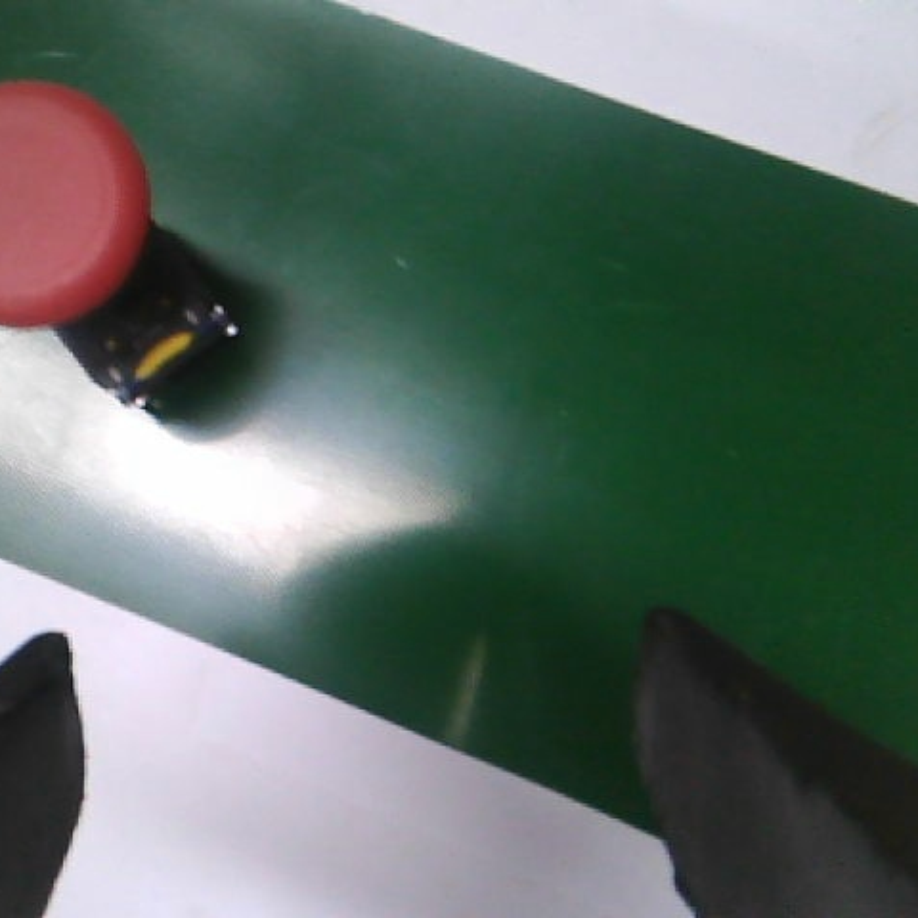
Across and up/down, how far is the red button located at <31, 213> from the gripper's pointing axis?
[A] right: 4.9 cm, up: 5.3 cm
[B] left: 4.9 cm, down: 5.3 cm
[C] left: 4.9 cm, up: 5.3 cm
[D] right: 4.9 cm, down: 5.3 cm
[C] left: 4.9 cm, up: 5.3 cm
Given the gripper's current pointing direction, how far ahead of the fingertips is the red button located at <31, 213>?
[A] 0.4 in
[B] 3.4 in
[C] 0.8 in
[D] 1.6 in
[D] 1.6 in
